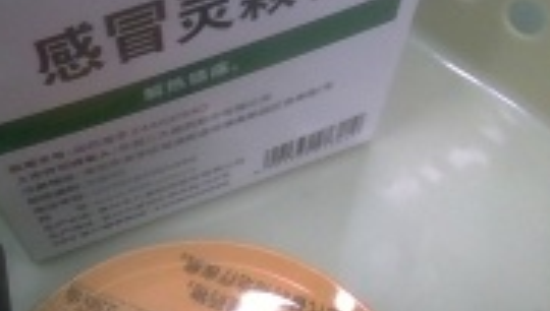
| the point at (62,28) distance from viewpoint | 0.08 meters |
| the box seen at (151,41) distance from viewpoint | 0.09 meters |
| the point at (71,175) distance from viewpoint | 0.11 meters |
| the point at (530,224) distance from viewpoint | 0.14 meters |
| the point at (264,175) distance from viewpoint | 0.14 meters |
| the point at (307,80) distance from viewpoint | 0.12 meters |
